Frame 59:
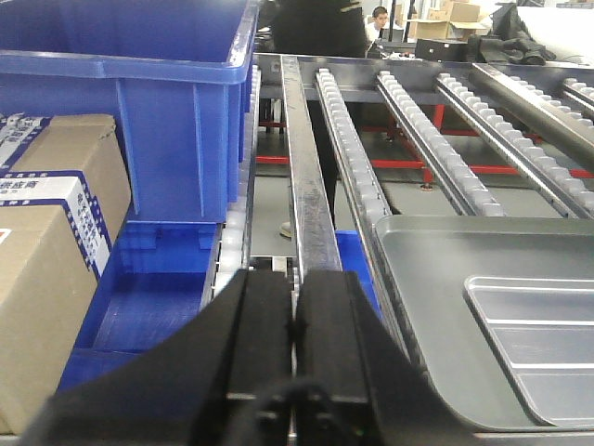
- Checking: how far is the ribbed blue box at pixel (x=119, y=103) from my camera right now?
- Its depth is about 38.9 cm.
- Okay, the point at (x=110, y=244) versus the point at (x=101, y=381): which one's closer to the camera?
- Going with the point at (x=101, y=381).
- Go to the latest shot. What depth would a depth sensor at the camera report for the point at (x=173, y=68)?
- 36.8 cm from the camera.
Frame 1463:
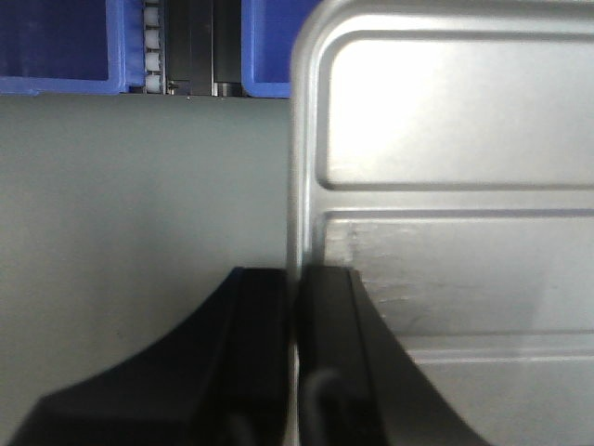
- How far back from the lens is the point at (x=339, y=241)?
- 12.5 cm or so.
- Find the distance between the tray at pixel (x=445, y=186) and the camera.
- Depth: 12.5 cm.
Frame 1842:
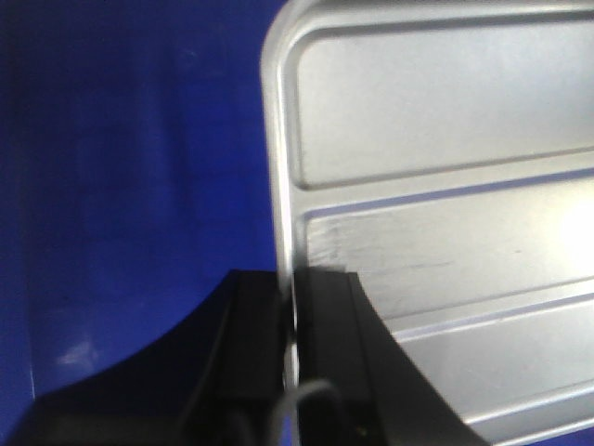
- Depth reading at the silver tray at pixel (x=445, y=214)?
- I'd estimate 14.7 cm.
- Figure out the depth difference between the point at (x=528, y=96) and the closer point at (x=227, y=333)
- by 5.9 cm
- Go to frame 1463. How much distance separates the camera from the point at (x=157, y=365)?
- It's about 7.3 cm away.
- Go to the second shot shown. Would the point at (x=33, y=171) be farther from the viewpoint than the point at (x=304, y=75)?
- yes
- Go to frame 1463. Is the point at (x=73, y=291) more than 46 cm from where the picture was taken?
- yes
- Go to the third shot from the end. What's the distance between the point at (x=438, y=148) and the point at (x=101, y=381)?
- That's roughly 72.6 cm.
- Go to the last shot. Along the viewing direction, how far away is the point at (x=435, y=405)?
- I'd estimate 6.9 cm.
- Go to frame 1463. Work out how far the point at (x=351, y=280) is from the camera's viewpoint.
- I'd estimate 10.9 cm.
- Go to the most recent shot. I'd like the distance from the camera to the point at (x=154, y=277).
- Depth: 25.6 cm.
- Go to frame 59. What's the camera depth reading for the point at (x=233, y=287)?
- That's 10.6 cm.
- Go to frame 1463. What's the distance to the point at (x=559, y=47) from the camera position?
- About 11.8 cm.
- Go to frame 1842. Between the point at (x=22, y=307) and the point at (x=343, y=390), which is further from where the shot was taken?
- The point at (x=22, y=307) is deeper.
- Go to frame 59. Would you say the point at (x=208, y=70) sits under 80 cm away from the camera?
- yes
